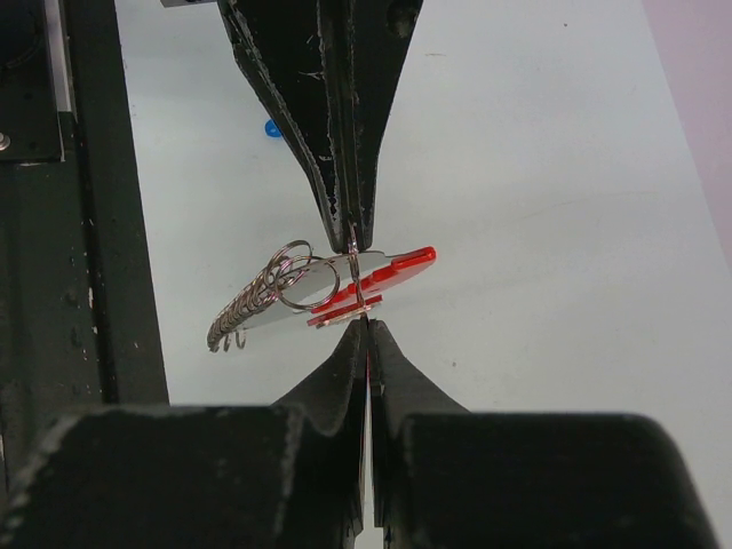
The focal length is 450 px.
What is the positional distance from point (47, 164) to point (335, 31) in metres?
0.336

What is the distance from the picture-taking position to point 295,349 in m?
0.377

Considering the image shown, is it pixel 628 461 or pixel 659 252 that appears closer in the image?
pixel 628 461

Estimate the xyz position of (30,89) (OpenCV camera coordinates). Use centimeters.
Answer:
(-26.5, -14.6, 34.3)

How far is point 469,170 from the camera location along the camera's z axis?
478 mm

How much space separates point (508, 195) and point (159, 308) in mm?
364

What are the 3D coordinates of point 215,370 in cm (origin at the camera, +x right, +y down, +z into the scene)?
(-12.3, 7.3, 35.3)

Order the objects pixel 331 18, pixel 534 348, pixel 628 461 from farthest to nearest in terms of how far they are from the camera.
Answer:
pixel 534 348 > pixel 331 18 > pixel 628 461

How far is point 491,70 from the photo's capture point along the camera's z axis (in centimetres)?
52.0

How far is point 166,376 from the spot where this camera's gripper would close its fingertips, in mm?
254

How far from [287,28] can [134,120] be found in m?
0.329

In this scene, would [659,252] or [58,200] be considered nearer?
[58,200]

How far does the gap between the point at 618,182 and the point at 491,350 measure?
0.290m

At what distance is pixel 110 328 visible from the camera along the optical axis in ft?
1.103

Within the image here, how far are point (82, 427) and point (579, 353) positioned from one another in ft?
1.667

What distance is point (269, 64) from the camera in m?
0.109

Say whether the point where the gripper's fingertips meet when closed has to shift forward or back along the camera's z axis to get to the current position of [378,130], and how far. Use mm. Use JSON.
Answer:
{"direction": "back", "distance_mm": 22}

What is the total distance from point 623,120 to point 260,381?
1.820 ft

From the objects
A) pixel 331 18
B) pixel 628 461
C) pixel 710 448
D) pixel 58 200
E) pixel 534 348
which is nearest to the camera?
pixel 628 461

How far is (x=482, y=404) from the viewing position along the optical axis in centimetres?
42.4

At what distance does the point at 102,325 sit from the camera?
0.333m

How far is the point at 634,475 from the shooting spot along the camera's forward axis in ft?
0.102

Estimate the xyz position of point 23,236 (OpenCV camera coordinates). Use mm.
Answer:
(-255, -30, 324)

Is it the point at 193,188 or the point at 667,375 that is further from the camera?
the point at 667,375

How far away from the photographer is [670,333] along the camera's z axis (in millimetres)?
524

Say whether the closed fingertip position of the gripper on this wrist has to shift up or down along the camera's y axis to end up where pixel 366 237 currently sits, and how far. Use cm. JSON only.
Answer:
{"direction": "up", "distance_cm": 3.1}

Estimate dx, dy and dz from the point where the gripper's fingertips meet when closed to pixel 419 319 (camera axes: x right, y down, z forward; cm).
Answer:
(4.6, 2.3, 27.1)
